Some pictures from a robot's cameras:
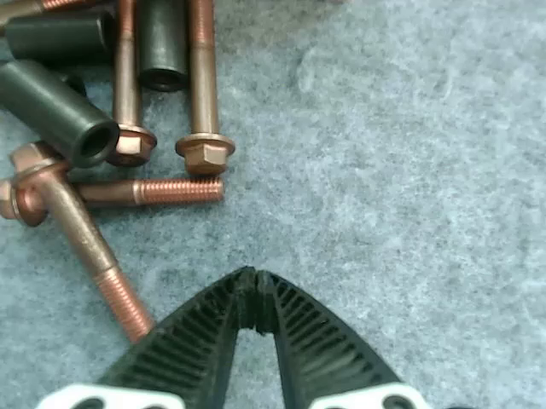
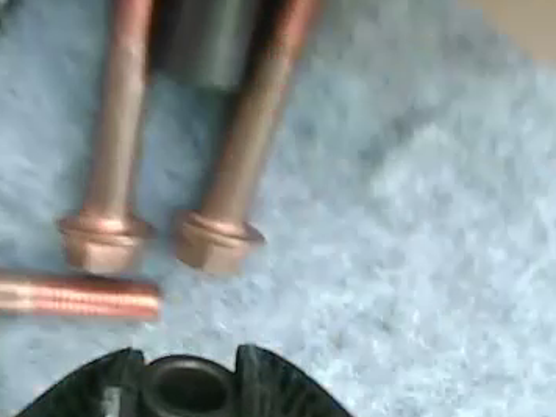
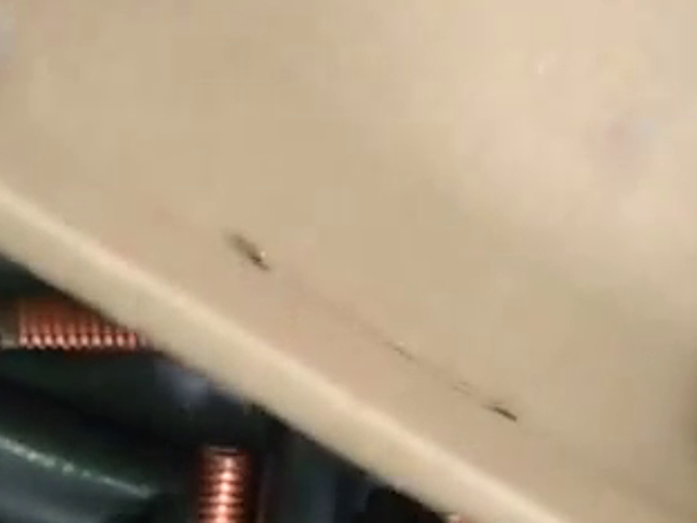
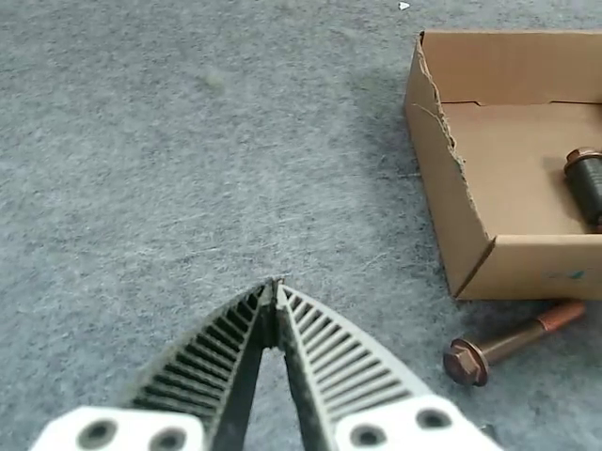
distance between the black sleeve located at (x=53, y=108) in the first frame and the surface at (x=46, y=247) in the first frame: 53mm
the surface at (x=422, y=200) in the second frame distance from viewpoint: 157mm
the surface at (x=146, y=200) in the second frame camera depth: 152mm
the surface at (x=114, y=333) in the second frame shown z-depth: 160mm
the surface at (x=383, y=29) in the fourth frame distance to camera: 350mm
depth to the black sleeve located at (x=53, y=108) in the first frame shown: 114mm
